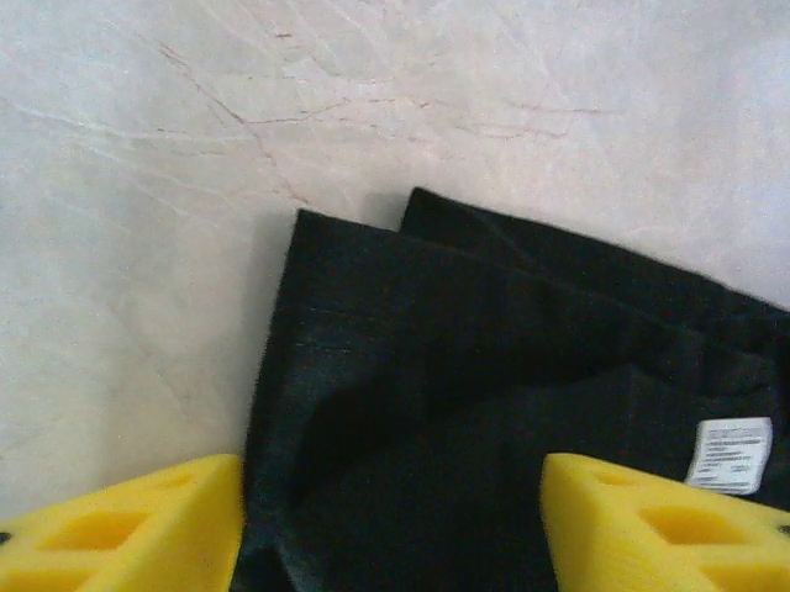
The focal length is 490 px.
How far must I translate sideways so my jaws align with the white label at pixel [728, 454]? Use a full sentence.
Answer:
Taken left-right from the claw, the white label at pixel [728, 454] is located 13.4cm right.
Does the TCP fall short of the white label at pixel [728, 454] after 6cm along its heading?
Answer:
yep
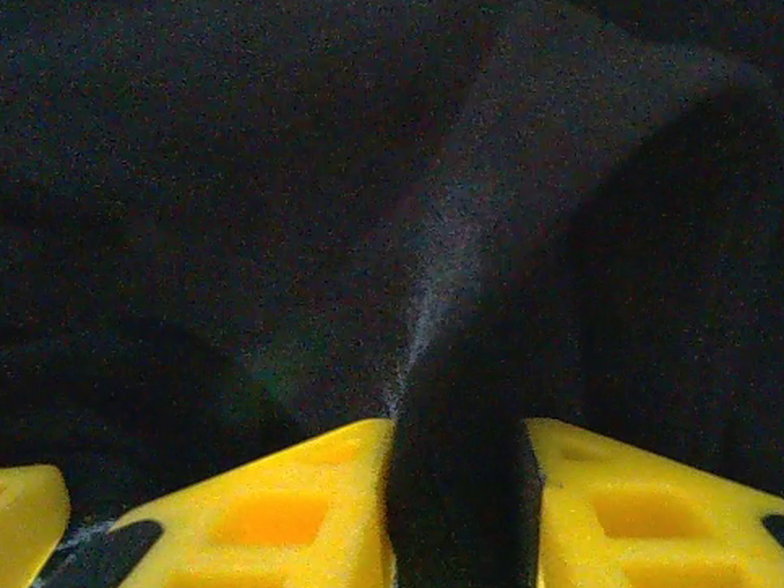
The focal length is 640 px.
How far must I translate sideways so my jaws align with the t-shirt at pixel [585, 145]? Use a full sentence.
Answer:
Taken left-right from the claw, the t-shirt at pixel [585, 145] is located 1.7cm right.
Does the TCP fall short of the t-shirt at pixel [585, 145] after 3cm along its heading?
Answer:
nope
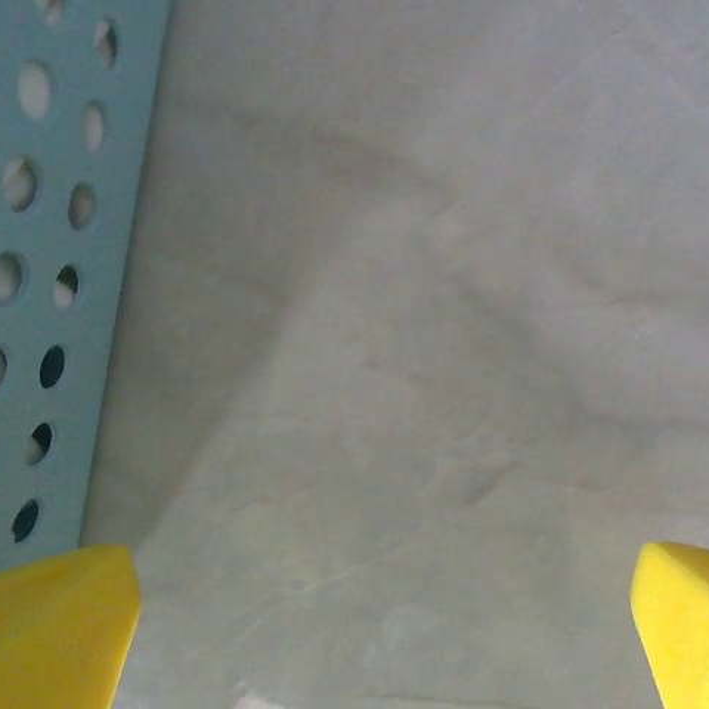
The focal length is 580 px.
How far must I translate sideways so my jaws align with the light-blue perforated plastic basket at pixel [3, 222]? Use a full sentence.
Answer:
Taken left-right from the claw, the light-blue perforated plastic basket at pixel [3, 222] is located 6.5cm left.
Does the TCP fall short of the light-blue perforated plastic basket at pixel [3, 222] after 5cm along its heading?
Answer:
nope
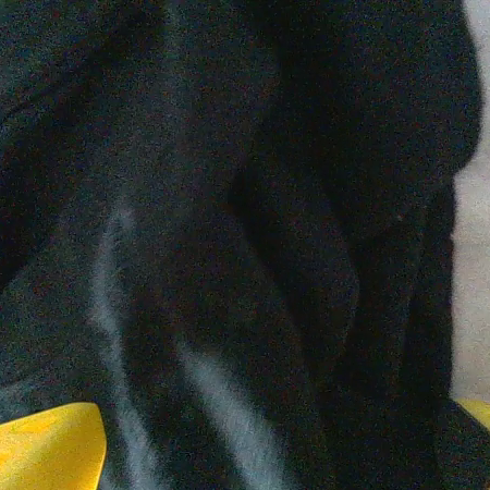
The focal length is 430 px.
How far must I translate sideways so my jaws align with the t-shirt at pixel [246, 218]? Use a full sentence.
Answer:
Taken left-right from the claw, the t-shirt at pixel [246, 218] is located 0.5cm left.
